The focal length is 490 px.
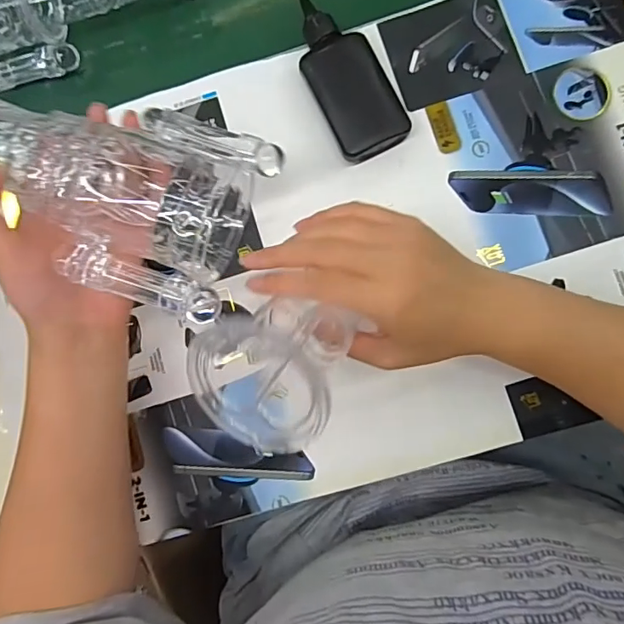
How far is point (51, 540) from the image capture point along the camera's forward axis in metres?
0.30

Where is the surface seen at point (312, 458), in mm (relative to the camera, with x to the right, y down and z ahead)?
(0, 106, 371)

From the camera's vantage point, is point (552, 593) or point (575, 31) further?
point (575, 31)

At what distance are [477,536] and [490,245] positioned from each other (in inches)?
7.78

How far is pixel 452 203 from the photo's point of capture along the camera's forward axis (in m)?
0.37

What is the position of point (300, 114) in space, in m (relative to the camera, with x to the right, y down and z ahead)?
(-0.009, -0.156, 0.373)

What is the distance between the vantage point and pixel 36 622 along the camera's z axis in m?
0.31

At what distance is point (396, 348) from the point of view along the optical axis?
0.947ft

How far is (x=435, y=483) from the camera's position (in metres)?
0.46

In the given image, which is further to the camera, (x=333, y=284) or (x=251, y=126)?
(x=251, y=126)

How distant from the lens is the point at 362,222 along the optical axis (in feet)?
0.92

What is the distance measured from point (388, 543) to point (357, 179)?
25.7 cm

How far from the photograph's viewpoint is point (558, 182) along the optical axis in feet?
1.20

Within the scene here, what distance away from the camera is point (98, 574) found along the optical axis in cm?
32.9

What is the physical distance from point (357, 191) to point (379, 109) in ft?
0.20

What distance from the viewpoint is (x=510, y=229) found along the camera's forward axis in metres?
0.37

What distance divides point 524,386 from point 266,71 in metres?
0.31

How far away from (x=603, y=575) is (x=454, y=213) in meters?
0.24

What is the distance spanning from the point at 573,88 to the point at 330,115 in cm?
18.5

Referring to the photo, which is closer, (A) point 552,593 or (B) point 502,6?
(A) point 552,593

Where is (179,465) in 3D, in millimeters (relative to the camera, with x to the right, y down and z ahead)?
(-100, 113, 377)
